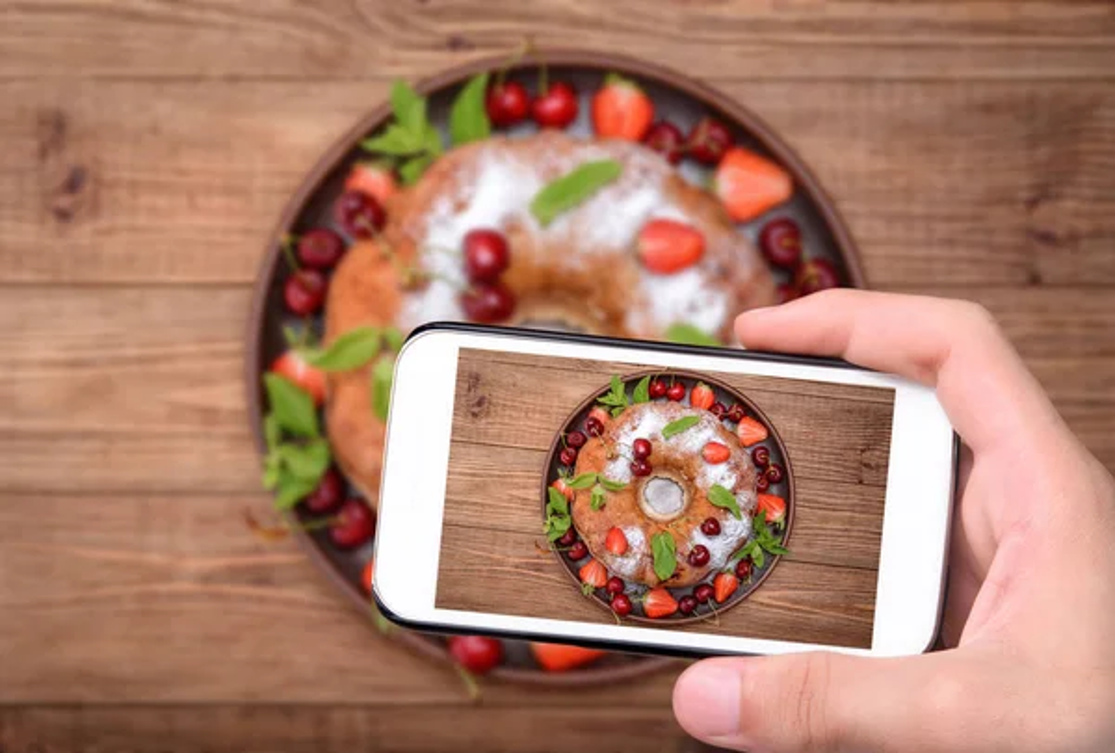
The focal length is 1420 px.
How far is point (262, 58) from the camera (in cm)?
73.0
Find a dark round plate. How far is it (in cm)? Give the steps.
Position in the image: (441, 95)
Edge pixels: (290, 519), (697, 84)
Size in pixels = sqrt((697 - 290)^2 + (519 - 84)^2) = 596 px
Physical size: about 28.8 cm
Distance = focal length * physical size / size in pixels = 1420 * 28.8 / 596 = 68.6 cm
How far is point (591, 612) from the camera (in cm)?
53.3
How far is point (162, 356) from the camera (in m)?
0.726
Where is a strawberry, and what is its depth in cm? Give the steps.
Position in the image: (749, 184)
Edge pixels: (716, 175), (790, 194)
Size in pixels = sqrt((790 - 716)^2 + (194 - 175)^2) = 76 px
Physical size: about 3.7 cm
Distance = focal length * physical size / size in pixels = 1420 * 3.7 / 76 = 69.1 cm
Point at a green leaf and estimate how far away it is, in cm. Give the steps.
Position in the image: (573, 188)
Edge pixels: (532, 212), (617, 162)
Size in pixels = sqrt((617 - 532)^2 + (212 - 162)^2) = 99 px
Physical size: about 4.6 cm
Distance = focal length * physical size / size in pixels = 1420 * 4.6 / 99 = 66.0 cm
